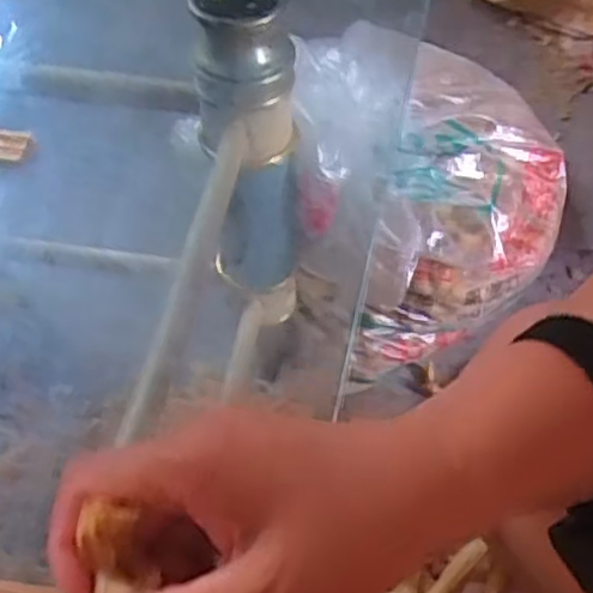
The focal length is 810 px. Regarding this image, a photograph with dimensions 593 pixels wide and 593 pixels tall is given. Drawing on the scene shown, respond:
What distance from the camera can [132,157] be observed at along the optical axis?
2.674ft

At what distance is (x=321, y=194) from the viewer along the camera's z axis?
0.702 metres

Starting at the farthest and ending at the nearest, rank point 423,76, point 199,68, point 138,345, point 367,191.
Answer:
1. point 138,345
2. point 423,76
3. point 367,191
4. point 199,68

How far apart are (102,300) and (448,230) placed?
0.370 meters

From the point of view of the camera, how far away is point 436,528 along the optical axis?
25.8 centimetres

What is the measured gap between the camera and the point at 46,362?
2.868 ft

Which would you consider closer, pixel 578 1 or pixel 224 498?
pixel 224 498

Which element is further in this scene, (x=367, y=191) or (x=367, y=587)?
(x=367, y=191)

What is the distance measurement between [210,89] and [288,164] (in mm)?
102

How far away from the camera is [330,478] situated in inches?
10.04

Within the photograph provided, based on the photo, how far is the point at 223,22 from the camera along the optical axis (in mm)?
560

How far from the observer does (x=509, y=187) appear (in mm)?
784

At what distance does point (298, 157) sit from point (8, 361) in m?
0.398

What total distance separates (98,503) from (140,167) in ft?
1.968

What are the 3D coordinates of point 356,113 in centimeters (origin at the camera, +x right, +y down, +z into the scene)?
(5.5, -16.9, 73.9)

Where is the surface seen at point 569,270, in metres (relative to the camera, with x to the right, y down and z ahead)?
(0.340, -0.033, 0.982)

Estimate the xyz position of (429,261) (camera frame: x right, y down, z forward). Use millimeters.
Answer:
(128, -34, 771)

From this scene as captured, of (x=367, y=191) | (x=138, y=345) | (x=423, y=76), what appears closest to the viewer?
(x=367, y=191)

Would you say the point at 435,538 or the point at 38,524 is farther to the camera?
the point at 38,524

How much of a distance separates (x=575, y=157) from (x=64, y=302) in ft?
2.412

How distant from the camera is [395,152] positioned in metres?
0.754

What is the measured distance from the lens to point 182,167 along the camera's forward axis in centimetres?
82.2

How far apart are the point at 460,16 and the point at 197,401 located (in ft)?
2.741
